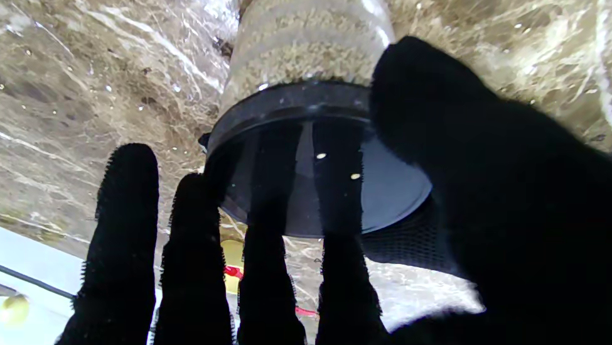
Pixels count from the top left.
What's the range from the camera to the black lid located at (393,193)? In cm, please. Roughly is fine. 14 centimetres
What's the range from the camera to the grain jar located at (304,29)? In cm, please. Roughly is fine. 13 centimetres
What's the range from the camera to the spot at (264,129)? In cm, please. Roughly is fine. 12 centimetres
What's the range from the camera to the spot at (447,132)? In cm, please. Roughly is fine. 7 centimetres
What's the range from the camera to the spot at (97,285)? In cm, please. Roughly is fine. 9 centimetres
